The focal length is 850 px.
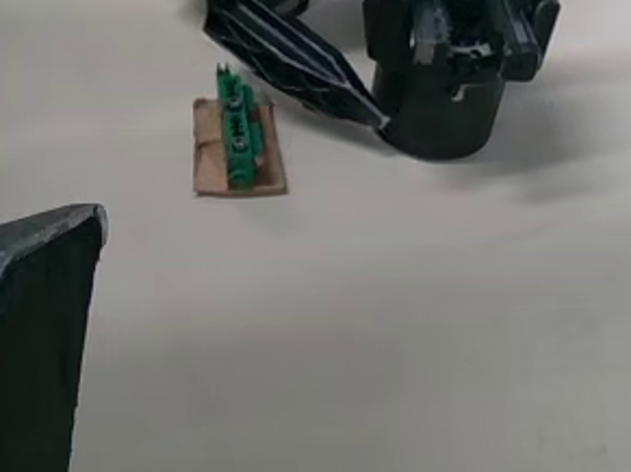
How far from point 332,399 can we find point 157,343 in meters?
0.050

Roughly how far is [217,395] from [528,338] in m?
0.089

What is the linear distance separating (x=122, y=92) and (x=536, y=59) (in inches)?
5.85

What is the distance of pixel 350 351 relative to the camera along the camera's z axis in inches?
9.47

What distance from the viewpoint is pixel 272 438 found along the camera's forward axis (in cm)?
22.0

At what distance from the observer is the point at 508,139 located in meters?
0.309

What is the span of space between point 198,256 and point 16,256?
18.1cm

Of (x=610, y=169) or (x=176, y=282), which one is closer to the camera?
(x=176, y=282)

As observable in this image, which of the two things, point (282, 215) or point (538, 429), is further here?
point (282, 215)

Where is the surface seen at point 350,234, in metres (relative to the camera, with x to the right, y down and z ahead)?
(0.011, -0.001, 0.270)

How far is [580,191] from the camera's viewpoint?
29.2 cm

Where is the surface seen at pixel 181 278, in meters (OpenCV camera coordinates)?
(-0.039, 0.012, 0.254)

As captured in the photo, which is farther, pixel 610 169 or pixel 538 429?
pixel 610 169

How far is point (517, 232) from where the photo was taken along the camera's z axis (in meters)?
0.277

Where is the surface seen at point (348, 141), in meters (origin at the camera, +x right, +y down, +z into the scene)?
(0.012, -0.033, 0.301)

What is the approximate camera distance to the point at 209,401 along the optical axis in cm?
22.6

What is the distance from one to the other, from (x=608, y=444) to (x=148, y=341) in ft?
0.408

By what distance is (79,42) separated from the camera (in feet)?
1.079

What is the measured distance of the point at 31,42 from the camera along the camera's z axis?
32.7 cm

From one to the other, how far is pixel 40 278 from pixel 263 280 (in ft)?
0.571

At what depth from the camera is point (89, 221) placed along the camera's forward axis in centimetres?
10.0
